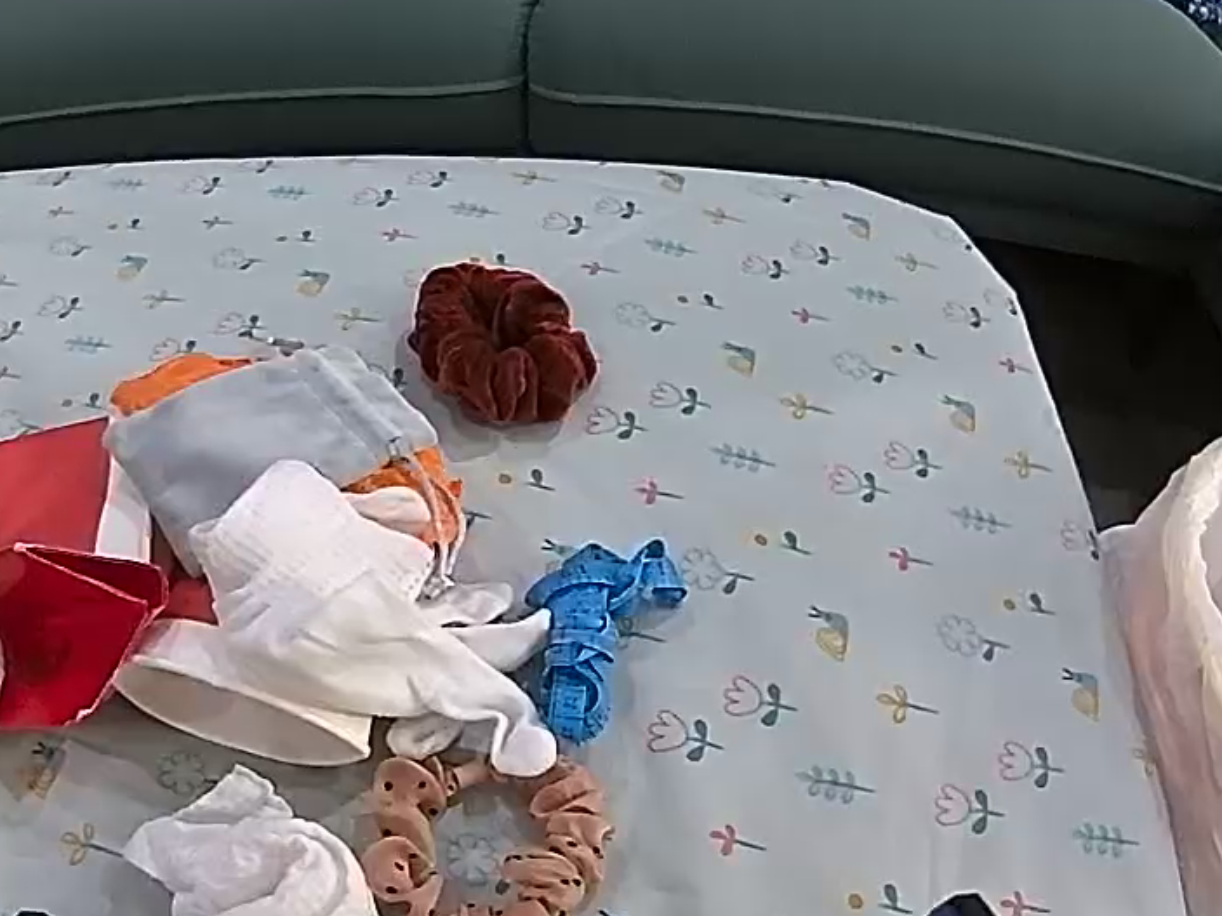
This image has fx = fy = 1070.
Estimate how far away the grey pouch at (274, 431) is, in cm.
37.4
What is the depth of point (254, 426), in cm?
35.7
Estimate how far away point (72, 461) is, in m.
0.37
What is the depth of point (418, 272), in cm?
47.6
